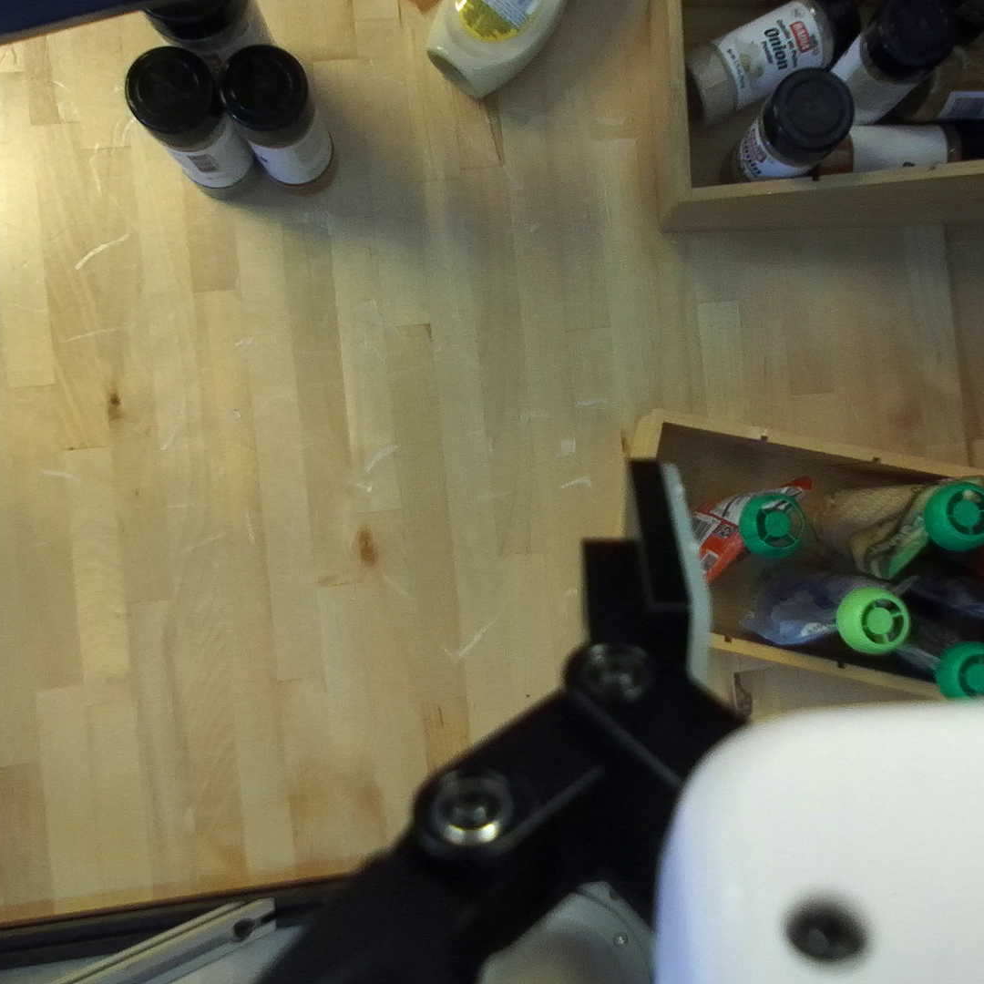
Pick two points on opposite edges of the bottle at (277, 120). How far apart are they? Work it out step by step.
Physical span ~ 4.1 cm
Edges: (241, 134), (314, 107)
Span in the image = sqrt((314 - 241)**2 + (134 - 107)**2) = 78 px
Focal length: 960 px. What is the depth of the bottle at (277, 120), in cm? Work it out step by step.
Depth = focal length * physical span / span in the image = 960 * 4.1 / 78 = 50.5 cm
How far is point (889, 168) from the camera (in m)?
0.529
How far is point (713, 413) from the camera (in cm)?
60.9
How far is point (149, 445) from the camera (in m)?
0.580
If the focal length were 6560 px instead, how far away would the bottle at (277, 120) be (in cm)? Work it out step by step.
Depth = focal length * physical span / span in the image = 6560 * 4.1 / 78 = 344.8 cm
